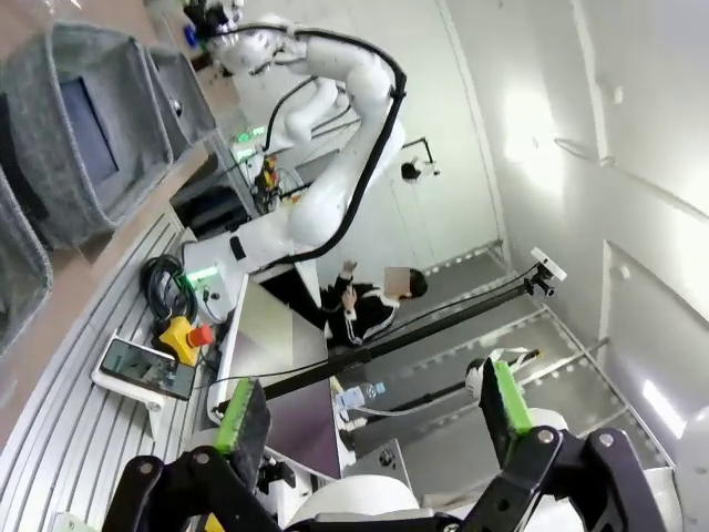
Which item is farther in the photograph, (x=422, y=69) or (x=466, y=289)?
(x=466, y=289)

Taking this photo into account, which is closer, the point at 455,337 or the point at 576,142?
the point at 576,142

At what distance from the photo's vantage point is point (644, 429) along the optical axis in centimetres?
201.5

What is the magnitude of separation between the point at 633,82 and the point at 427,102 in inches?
79.12

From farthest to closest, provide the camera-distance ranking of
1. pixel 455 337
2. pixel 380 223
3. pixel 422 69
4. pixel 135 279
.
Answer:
1. pixel 380 223
2. pixel 455 337
3. pixel 422 69
4. pixel 135 279

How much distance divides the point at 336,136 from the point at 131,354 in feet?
9.774

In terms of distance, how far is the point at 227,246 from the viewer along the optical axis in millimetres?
878

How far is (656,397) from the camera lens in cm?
200.0

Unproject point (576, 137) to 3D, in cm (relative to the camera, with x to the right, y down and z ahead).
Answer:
(131.7, -79.6, 203.6)

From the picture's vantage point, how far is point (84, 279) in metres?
0.374

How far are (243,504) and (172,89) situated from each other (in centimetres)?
90.5

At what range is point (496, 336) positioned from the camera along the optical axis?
3180 mm

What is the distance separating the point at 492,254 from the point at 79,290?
4040 mm

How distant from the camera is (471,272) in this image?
391.4cm

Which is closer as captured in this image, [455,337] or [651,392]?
[651,392]

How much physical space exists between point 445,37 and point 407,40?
34.2cm

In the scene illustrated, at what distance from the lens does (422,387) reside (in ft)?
10.307

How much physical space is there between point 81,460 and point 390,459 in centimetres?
83.5

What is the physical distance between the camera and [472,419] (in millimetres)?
2765

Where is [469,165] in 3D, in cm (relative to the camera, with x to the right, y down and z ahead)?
(105.9, -98.5, 352.8)

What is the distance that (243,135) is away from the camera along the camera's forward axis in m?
2.271

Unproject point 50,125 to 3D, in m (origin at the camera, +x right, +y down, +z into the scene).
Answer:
(-0.258, -0.124, 0.252)

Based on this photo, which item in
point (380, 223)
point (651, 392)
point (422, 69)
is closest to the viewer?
point (651, 392)
